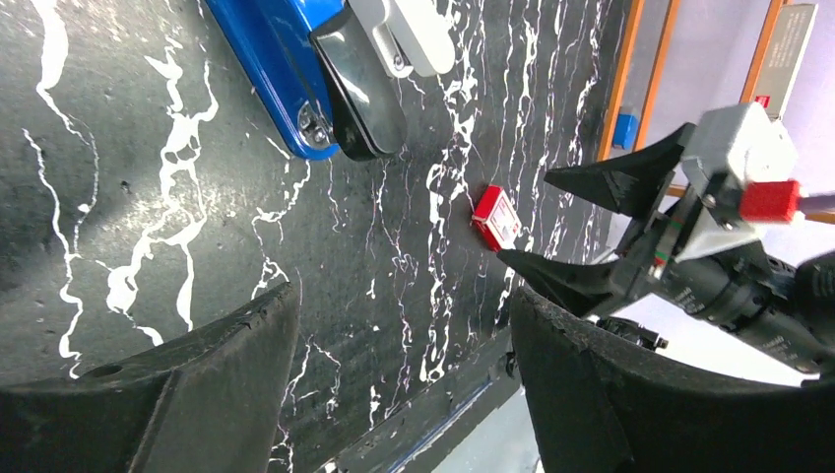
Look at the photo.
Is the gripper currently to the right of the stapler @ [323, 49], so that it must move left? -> yes
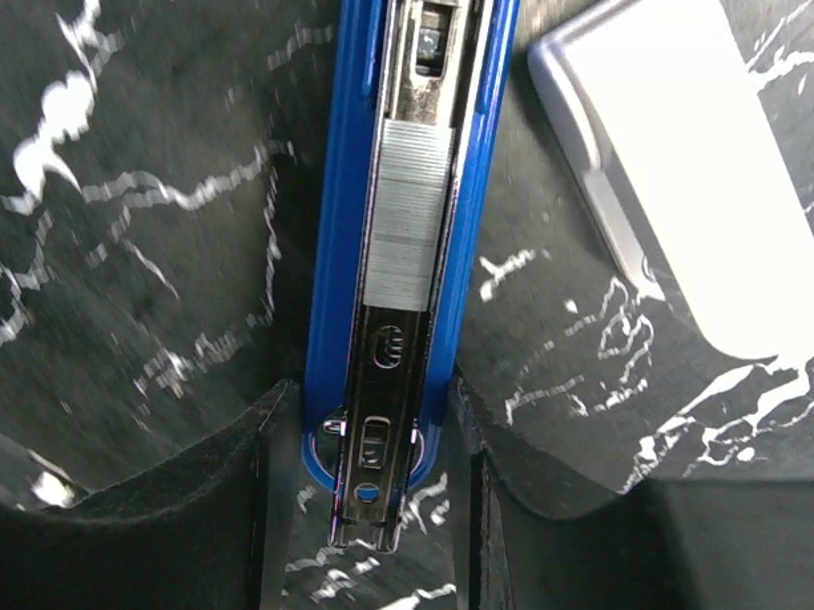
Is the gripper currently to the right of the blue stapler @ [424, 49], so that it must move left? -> no
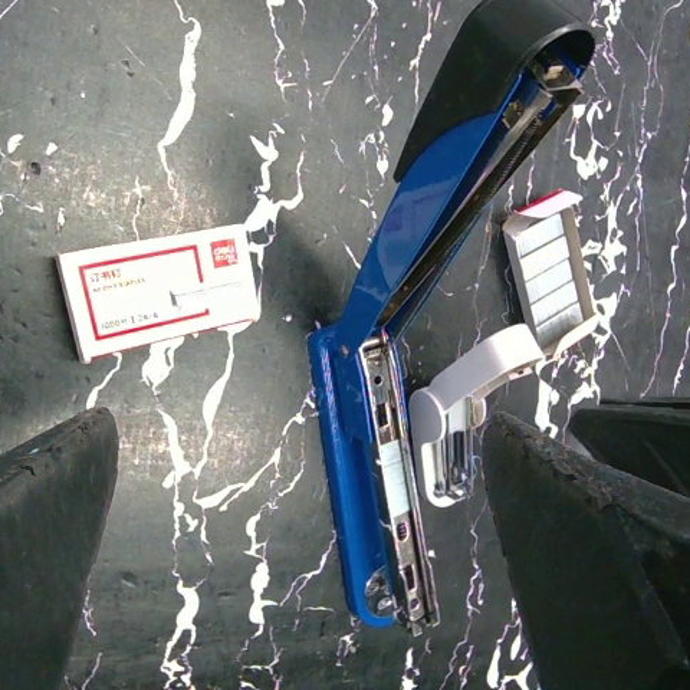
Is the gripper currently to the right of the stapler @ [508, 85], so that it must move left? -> no
